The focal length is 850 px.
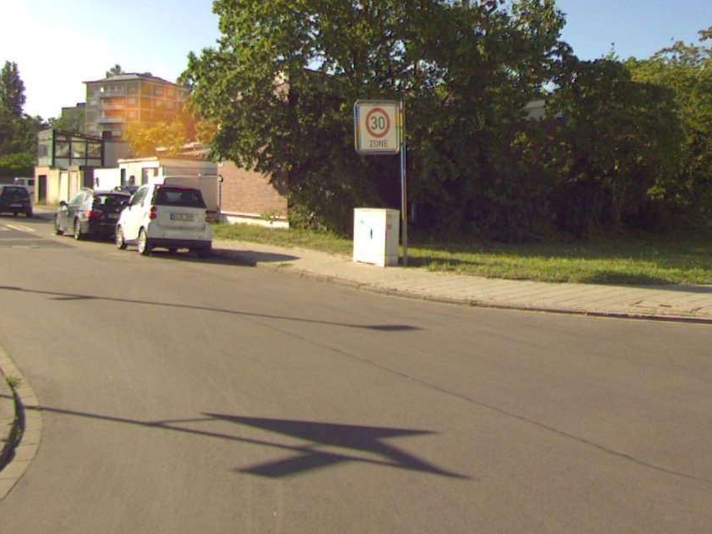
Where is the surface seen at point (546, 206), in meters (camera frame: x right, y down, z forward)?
(5.21, -1.63, 23.65)

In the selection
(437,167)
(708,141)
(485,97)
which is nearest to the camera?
(437,167)

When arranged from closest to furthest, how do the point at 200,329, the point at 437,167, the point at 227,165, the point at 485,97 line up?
the point at 200,329
the point at 437,167
the point at 485,97
the point at 227,165

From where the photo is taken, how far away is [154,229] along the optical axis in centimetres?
1790

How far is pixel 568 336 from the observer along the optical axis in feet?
29.7

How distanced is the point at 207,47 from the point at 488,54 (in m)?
8.03

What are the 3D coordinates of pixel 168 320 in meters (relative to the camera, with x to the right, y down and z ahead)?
(-2.10, 0.57, 9.38)

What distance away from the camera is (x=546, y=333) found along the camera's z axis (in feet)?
30.3

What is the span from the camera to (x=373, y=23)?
69.4ft

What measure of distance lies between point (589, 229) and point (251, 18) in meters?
11.3

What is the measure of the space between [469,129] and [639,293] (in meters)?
10.5

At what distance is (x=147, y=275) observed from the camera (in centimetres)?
1375

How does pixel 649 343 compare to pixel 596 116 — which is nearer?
pixel 649 343

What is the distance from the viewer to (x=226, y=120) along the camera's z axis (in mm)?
21380

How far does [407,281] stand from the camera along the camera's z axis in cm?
1360

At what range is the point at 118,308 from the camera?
33.3 feet

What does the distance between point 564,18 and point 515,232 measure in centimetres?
588

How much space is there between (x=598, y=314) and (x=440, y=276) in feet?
11.5

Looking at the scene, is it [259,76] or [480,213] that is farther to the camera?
[480,213]

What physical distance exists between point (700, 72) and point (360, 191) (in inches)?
428

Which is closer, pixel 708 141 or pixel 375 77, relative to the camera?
pixel 375 77

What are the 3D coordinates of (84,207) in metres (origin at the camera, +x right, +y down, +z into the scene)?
(-7.41, -1.55, 22.65)

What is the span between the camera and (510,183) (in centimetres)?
2308
